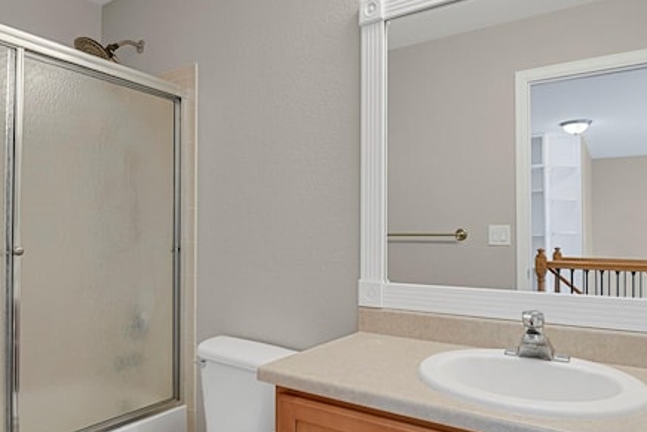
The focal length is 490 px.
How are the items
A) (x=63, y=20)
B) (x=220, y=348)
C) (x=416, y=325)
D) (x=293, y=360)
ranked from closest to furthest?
1. (x=293, y=360)
2. (x=416, y=325)
3. (x=220, y=348)
4. (x=63, y=20)

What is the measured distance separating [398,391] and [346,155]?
918 mm

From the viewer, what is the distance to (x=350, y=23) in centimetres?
173

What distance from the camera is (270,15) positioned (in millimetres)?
1943

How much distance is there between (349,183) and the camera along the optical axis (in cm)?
172

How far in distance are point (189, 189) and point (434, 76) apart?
3.87ft

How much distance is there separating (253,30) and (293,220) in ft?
2.63

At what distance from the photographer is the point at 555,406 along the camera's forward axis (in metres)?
0.91

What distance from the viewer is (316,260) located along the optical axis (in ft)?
5.86

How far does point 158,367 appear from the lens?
2.11 meters

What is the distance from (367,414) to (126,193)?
1440 millimetres

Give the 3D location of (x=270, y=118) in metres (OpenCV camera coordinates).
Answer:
(-0.21, -0.39, 1.93)

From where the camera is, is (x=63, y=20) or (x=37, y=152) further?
(x=63, y=20)

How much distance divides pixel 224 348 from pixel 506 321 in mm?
1001

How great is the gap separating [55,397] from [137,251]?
64 cm

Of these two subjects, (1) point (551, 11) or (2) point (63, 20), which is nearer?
(1) point (551, 11)

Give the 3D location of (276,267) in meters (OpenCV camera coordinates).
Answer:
(-0.19, 0.20, 1.90)

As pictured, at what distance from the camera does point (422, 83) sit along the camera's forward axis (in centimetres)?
161

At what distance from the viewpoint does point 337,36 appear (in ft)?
5.77

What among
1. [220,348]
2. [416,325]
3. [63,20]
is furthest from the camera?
[63,20]

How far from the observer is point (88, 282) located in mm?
1860

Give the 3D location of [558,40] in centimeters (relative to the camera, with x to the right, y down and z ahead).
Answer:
(65, -49, 142)
